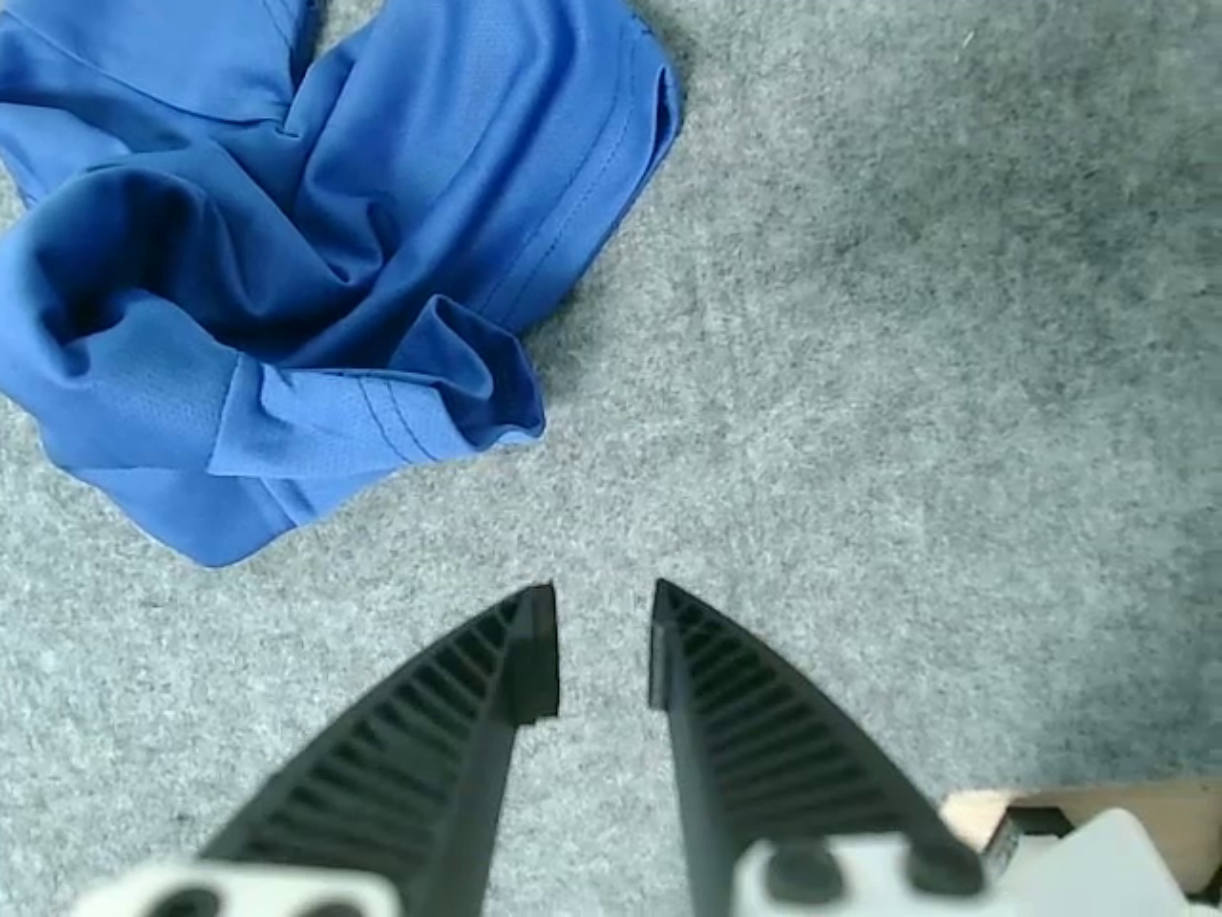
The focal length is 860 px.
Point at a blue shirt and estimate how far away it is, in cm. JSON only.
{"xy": [325, 247], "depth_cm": 25.2}
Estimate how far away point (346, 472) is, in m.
0.20
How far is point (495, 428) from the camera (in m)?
0.21
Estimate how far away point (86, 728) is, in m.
0.33
